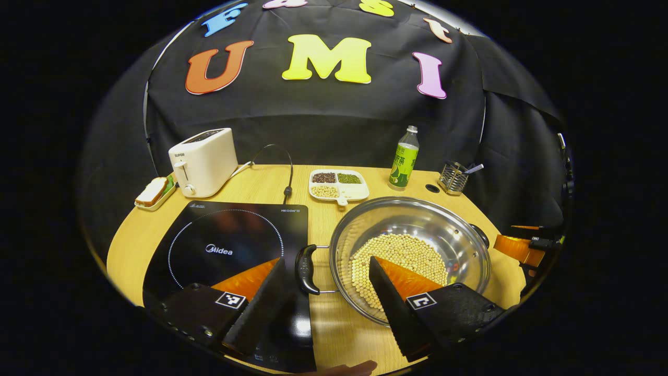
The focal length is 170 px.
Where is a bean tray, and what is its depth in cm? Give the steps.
Location: (339, 185)
Edges: (308, 187), (368, 187)
Size in pixels = 368 - 308 = 60 px
Actual size: about 15.0 cm
Depth = focal length * actual size / size in pixels = 170 * 15.0 / 60 = 42.5 cm
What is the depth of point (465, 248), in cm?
22.6
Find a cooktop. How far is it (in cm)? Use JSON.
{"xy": [229, 245], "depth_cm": 19.3}
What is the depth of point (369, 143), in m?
0.640
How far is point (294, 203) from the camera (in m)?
0.361
